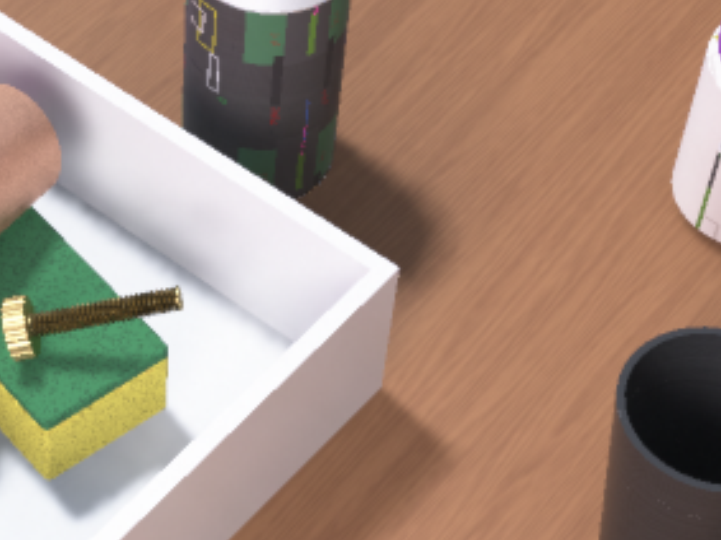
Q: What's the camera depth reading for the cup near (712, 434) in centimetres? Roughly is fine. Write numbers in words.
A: eighty-five centimetres
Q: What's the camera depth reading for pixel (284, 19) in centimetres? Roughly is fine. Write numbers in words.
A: eighty-eight centimetres
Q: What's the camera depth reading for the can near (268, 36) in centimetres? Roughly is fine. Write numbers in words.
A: eighty-nine centimetres
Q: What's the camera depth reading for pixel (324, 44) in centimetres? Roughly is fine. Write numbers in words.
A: ninety-one centimetres
